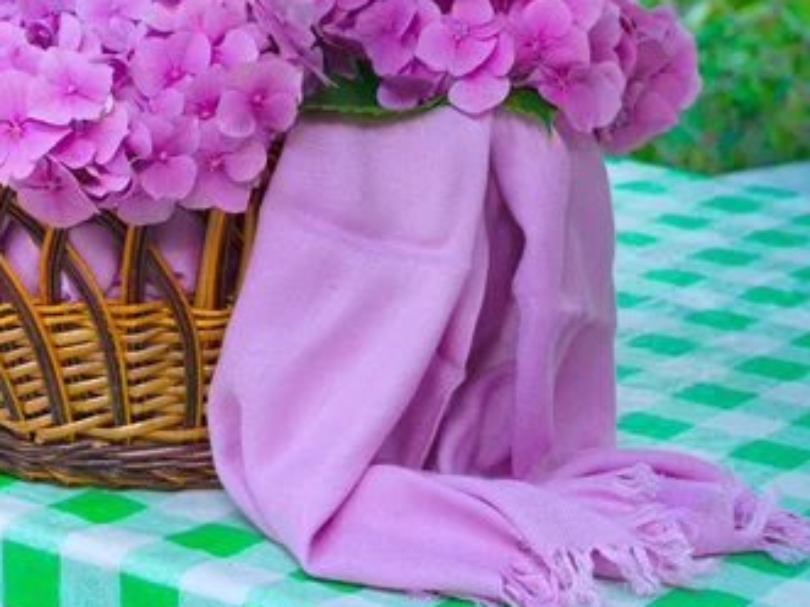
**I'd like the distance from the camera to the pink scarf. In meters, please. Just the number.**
1.39

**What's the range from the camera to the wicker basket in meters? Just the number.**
1.40

